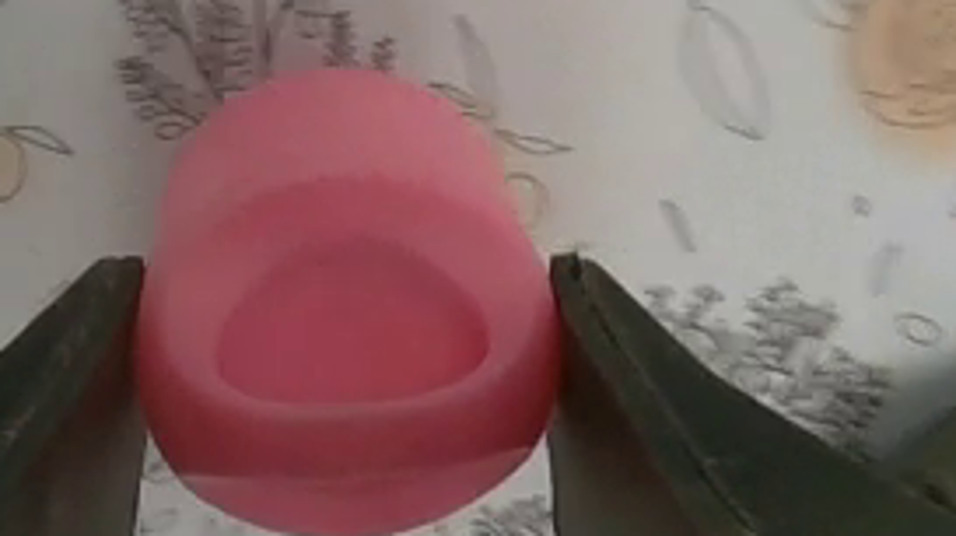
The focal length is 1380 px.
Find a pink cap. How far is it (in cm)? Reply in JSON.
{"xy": [344, 317], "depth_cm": 12.7}
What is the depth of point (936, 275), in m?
0.196
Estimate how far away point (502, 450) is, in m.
0.132
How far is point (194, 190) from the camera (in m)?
0.134
